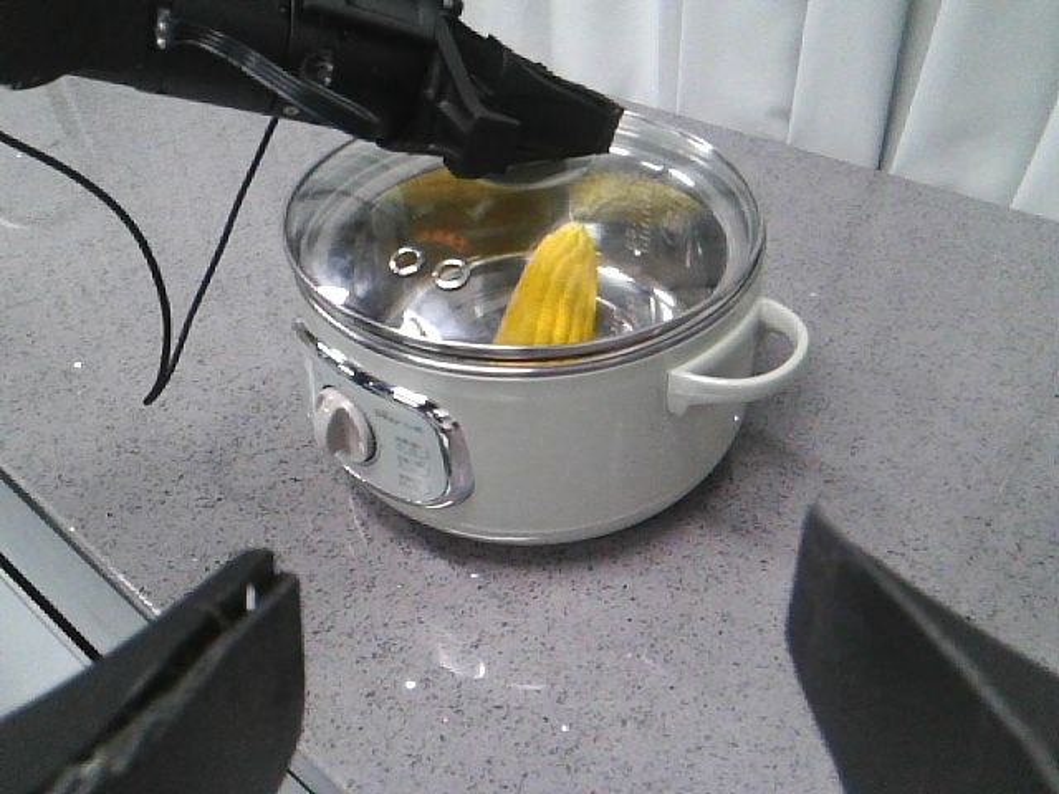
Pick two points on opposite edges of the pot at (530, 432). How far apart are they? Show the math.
True size ~ 22.5 cm
Opposite edges: (304, 361), (783, 304)
Size in the image = sqrt((783 - 304)**2 + (361 - 304)**2) = 482 px
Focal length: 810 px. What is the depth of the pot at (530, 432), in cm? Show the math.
Distance = focal length * true size / size in the image = 810 * 22.5 / 482 = 37.8 cm
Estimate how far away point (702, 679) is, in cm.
37.4
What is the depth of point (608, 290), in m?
0.499
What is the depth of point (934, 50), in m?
0.627
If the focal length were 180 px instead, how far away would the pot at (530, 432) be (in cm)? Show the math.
Distance = focal length * true size / size in the image = 180 * 22.5 / 482 = 8.4 cm
